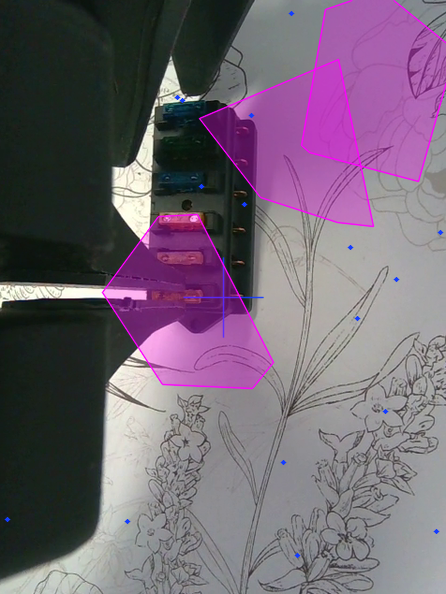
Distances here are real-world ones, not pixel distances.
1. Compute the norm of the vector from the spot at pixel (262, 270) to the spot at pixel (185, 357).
2.3 inches
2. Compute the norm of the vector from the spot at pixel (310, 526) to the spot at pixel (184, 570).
2.7 inches
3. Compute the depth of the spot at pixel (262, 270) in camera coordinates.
7.1 inches
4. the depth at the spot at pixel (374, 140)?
6.8 inches
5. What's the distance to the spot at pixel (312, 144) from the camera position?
7.0 inches
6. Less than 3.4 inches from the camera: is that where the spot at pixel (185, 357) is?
no
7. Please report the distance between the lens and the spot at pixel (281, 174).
7.1 inches
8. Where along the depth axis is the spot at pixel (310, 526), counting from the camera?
6.7 inches
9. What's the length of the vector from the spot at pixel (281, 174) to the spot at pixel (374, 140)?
1.8 inches
